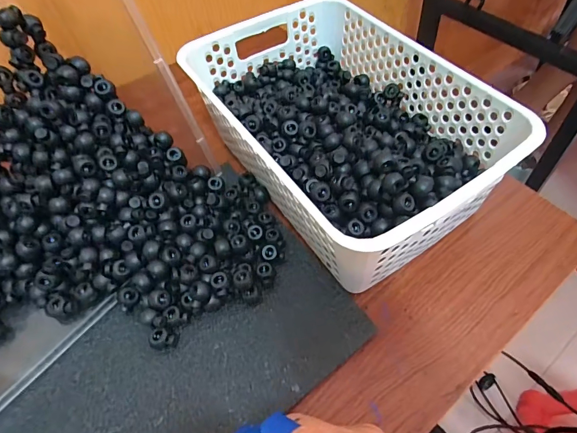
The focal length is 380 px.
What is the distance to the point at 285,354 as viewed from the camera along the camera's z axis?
31.1cm

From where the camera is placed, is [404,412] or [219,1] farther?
[219,1]

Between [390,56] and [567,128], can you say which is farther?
[567,128]

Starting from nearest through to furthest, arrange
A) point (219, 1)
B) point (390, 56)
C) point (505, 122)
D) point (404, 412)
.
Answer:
1. point (404, 412)
2. point (505, 122)
3. point (390, 56)
4. point (219, 1)

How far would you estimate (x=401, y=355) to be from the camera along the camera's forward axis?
1.017ft

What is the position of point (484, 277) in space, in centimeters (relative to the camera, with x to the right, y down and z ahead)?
(18.5, 5.7, 34.3)

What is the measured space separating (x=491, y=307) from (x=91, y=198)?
365mm

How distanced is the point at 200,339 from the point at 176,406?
0.168ft

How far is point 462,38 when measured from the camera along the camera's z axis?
4.745 ft

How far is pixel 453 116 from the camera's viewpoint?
1.195 ft

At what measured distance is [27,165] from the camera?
36.0 cm

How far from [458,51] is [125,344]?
1626 mm

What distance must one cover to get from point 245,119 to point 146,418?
26.8 centimetres

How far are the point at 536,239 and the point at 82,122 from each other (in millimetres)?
443

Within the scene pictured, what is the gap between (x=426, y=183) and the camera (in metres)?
0.300

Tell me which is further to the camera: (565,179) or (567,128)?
(565,179)

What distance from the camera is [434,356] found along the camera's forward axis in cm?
30.9

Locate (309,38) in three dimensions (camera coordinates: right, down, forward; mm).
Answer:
(28, -218, 463)

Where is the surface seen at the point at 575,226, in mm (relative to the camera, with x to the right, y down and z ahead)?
(289, 10, 358)

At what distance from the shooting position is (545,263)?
34.2cm

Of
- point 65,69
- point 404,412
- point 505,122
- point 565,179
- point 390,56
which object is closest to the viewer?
point 404,412

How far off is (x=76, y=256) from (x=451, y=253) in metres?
0.340

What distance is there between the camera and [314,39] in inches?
18.33
